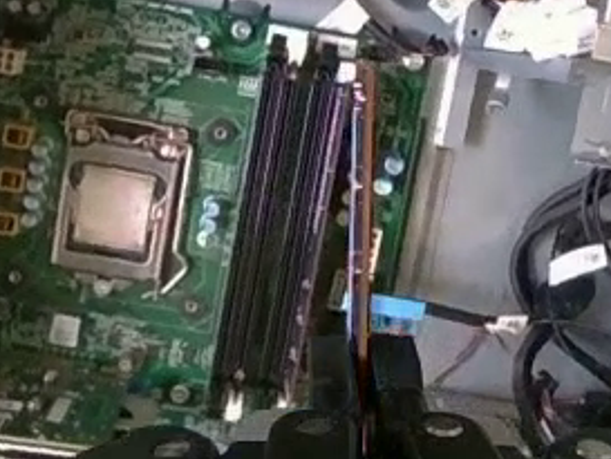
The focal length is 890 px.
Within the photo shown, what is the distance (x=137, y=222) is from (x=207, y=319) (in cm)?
5.2

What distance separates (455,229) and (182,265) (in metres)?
0.121

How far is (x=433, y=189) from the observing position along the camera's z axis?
0.390 m

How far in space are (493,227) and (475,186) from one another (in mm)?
20

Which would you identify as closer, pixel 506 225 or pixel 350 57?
pixel 350 57

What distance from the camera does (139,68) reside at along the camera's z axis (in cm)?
35.9

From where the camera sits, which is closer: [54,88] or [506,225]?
[54,88]

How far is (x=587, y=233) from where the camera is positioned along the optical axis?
369 millimetres

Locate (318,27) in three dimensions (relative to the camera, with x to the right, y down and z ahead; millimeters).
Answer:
(6, -84, 361)

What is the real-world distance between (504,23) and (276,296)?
6.40 inches

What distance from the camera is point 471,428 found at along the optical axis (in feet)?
0.414

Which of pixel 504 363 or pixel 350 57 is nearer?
pixel 350 57

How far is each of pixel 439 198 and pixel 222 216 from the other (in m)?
0.096

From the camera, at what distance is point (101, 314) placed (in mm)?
382

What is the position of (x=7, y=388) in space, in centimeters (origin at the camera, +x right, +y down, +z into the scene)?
(-11.5, 6.1, 34.7)

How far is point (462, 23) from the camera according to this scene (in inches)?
14.48

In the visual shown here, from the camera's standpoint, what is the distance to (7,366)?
366 millimetres

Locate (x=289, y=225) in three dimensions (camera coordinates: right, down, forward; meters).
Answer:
(-0.007, -0.003, 0.370)

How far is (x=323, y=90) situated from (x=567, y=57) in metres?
0.132

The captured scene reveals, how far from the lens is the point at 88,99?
36.2cm

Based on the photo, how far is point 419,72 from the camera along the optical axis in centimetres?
36.7
